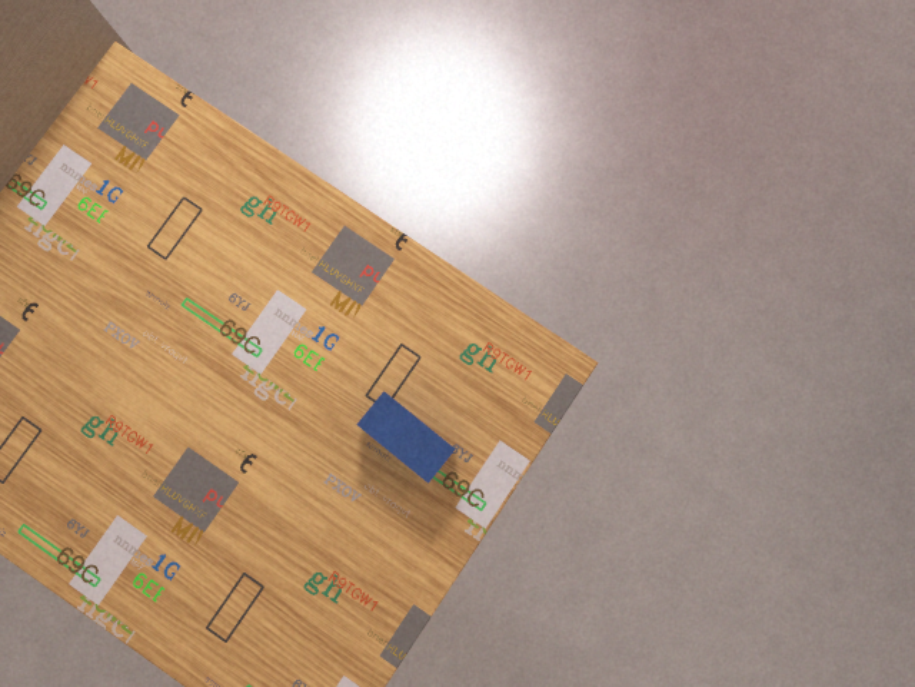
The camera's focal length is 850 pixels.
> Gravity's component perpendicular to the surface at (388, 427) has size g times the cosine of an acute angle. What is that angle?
About 0°
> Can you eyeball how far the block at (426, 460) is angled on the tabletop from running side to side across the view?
About 39°
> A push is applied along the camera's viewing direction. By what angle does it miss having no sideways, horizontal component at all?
About 7°
